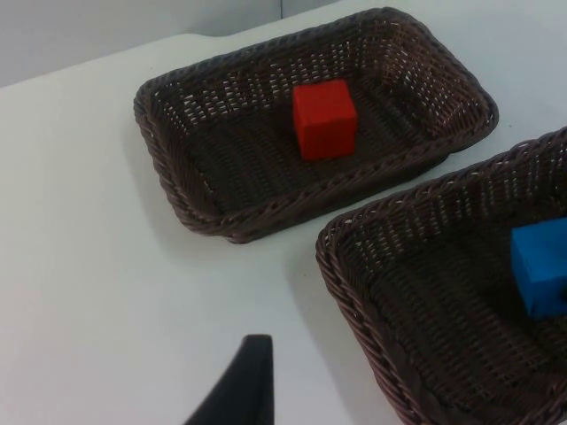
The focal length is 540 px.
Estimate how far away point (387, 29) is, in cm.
55.6
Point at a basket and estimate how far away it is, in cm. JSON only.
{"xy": [215, 121], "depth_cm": 54.5}
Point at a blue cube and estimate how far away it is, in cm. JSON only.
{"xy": [538, 245], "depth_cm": 40.7}
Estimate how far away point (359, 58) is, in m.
0.571
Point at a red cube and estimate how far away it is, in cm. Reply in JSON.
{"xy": [325, 119], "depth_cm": 47.3}
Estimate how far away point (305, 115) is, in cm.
47.7
